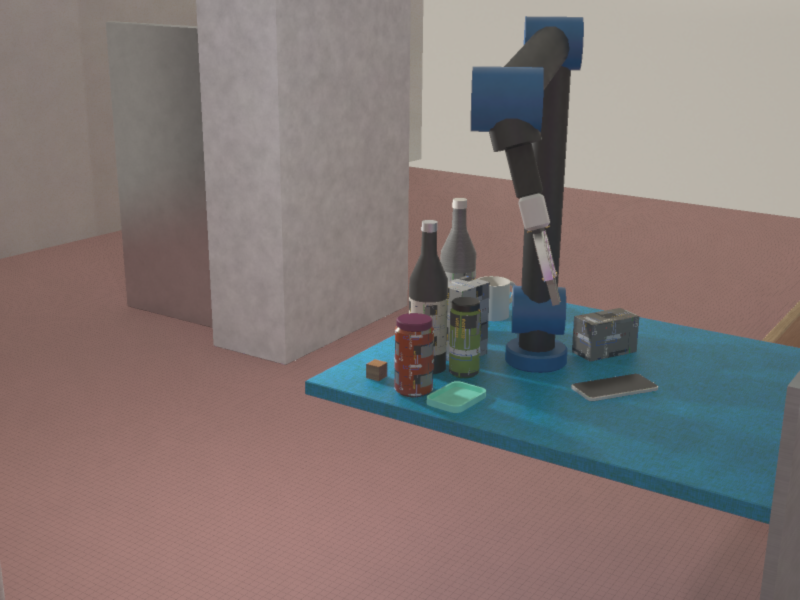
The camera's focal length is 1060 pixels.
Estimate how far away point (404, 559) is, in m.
2.645
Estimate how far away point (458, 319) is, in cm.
204.3
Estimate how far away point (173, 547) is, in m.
2.690
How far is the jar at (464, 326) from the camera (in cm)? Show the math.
Actual size ≈ 16.0 cm
Opposite edges: (463, 378), (466, 297)
Size in pixels = √((466 − 463)² + (378 − 297)²) = 81 px
Distance = focal length × actual size / size in pixels = 1060 × 16.0 / 81 = 209.4 cm
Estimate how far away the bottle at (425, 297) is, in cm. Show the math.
Actual size ≈ 7.4 cm
Opposite edges: (409, 297), (447, 297)
Size in pixels = 447 − 409 = 38 px
Distance = focal length × actual size / size in pixels = 1060 × 7.4 / 38 = 206.4 cm
